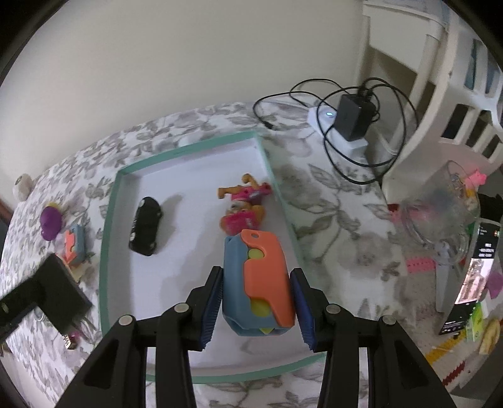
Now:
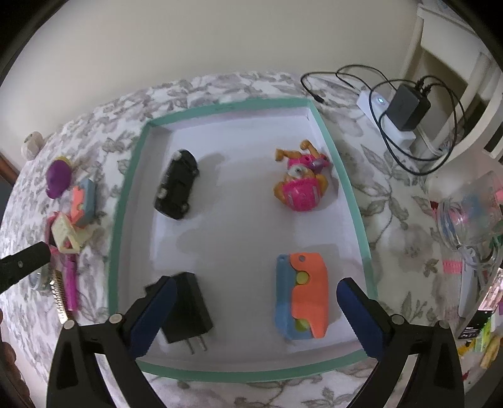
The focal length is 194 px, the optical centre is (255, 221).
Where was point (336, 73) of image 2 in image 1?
[290, 92]
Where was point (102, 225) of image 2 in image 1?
[92, 263]
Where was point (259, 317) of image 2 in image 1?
[217, 331]
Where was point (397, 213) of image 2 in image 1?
[347, 225]
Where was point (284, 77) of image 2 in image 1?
[238, 107]
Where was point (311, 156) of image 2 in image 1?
[250, 189]
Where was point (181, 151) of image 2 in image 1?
[145, 199]
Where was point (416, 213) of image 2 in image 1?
[369, 221]
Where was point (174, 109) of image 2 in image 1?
[141, 154]
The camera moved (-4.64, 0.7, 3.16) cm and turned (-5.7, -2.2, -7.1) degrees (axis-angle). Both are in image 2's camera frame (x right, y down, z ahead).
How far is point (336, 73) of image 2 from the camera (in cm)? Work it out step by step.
Match in image 1: (290, 92)
Lens distortion: too large to triangulate
Estimated depth ≈ 29.9 cm
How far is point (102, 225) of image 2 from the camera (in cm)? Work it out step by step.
Match in image 1: (92, 263)
Lens distortion: too large to triangulate
Estimated depth ≈ 18.9 cm
